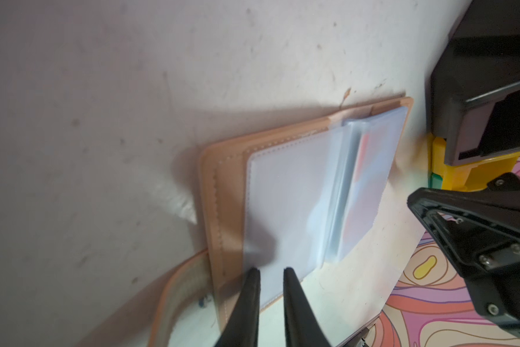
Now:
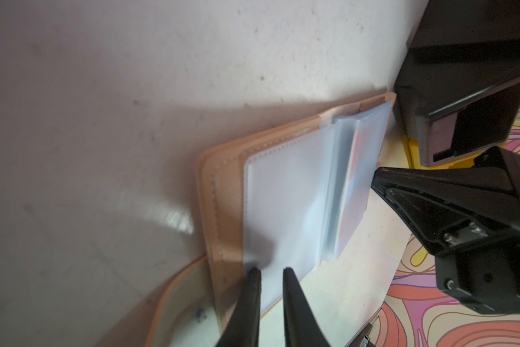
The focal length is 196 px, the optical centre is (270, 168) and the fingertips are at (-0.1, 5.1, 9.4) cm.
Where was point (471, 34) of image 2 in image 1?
[516, 27]
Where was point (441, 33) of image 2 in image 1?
[485, 26]
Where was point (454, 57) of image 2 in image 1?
[496, 49]
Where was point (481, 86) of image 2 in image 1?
out of view
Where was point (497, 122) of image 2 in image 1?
out of view
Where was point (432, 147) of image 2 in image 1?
[461, 144]
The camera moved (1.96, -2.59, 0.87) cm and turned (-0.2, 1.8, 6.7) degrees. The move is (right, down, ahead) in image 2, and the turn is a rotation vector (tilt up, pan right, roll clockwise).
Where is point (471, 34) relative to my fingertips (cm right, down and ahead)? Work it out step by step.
Same point in image 1: (516, 27)
Lens distortion: small
Corrected for the turn = (516, 27) rotated by (0.2, -1.8, -6.7) degrees = (484, 5)
Shift in y = 5 - 34 = -29 px
Pixels from centre = 5 - 168 = -163 px
Depth = (focal length * move down - pixels from centre * move ahead) / shift = (196 * (-2.59) - (-163) * 0.87) / (-29) = (-507.64 - (-141.81)) / (-29) = -365.83 / (-29) = 12.6 cm
Right of the camera: about 13.0 cm
Down from the camera: about -8.1 cm
From the fingertips = (right, down, depth) - fingertips = (13.0, -8.1, 12.6) - (-0.1, 5.1, 9.4) = (13.1, -13.2, 3.2) cm
Is that point where the fingertips would close? no
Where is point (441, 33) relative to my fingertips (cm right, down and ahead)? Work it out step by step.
Same point in image 1: (485, 26)
Lens distortion: small
Corrected for the turn = (485, 26) rotated by (0.2, -1.8, -6.7) degrees = (455, 6)
Shift in y = 6 - 33 = -27 px
Pixels from centre = 6 - 168 = -162 px
Depth = (focal length * move down - pixels from centre * move ahead) / shift = (196 * (-2.59) - (-162) * 0.87) / (-27) = (-507.64 - (-140.94)) / (-27) = -366.7 / (-27) = 13.6 cm
Right of the camera: about 11.9 cm
Down from the camera: about -8.7 cm
From the fingertips = (right, down, depth) - fingertips = (11.9, -8.7, 13.6) - (-0.1, 5.1, 9.4) = (12.0, -13.8, 4.2) cm
Is that point where the fingertips would close? no
